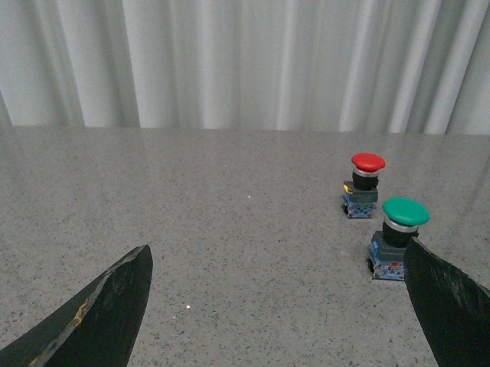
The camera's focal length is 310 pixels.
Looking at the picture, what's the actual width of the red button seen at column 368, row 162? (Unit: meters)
0.036 meters
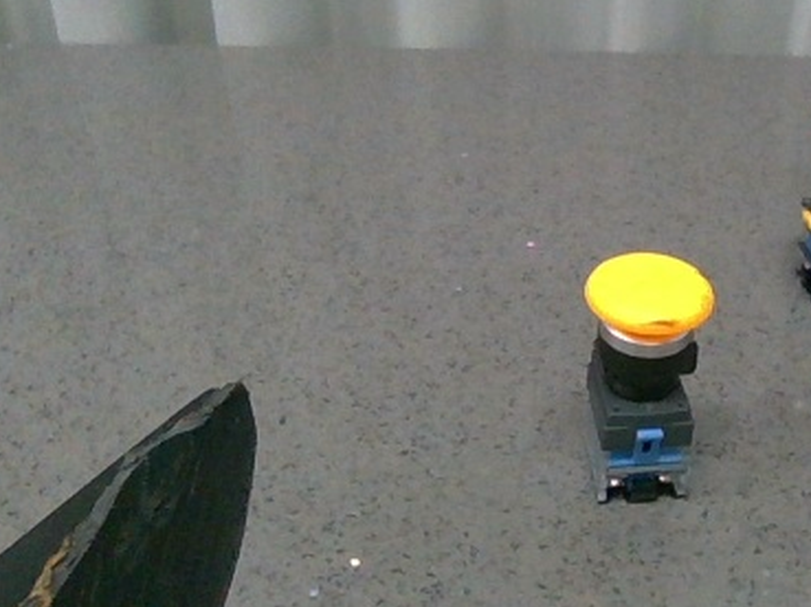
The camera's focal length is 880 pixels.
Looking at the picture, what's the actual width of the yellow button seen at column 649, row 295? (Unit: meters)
0.038 meters
